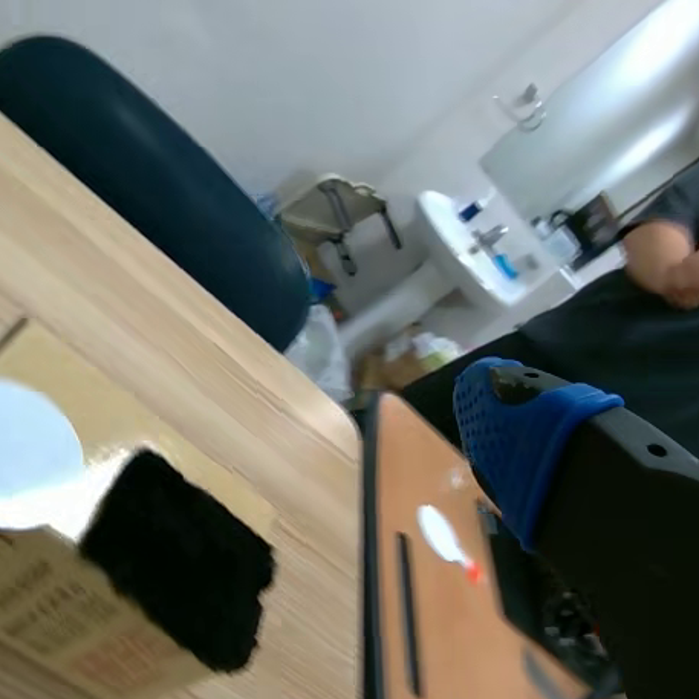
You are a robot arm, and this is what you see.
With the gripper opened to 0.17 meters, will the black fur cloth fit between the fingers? yes
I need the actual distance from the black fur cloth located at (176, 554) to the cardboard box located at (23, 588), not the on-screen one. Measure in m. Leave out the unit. 0.070
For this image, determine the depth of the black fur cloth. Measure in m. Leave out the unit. 0.270
